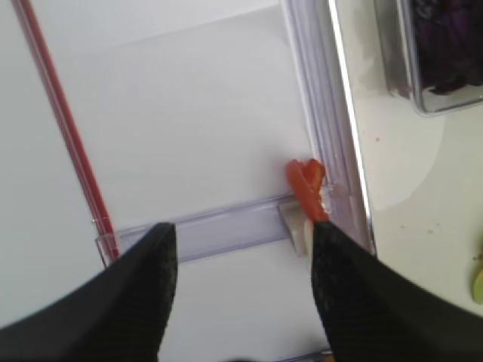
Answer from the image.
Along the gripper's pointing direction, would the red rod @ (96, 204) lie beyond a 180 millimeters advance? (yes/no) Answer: No.
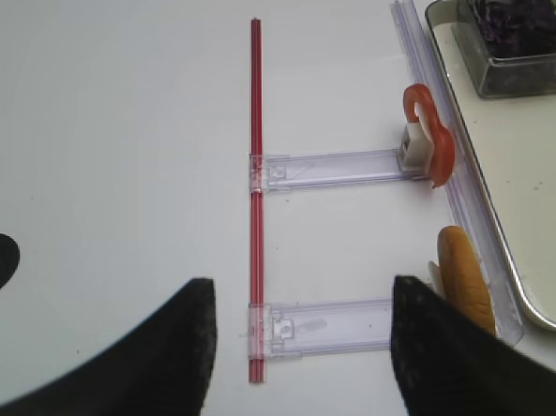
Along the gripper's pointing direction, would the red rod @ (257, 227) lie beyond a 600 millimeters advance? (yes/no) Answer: No.
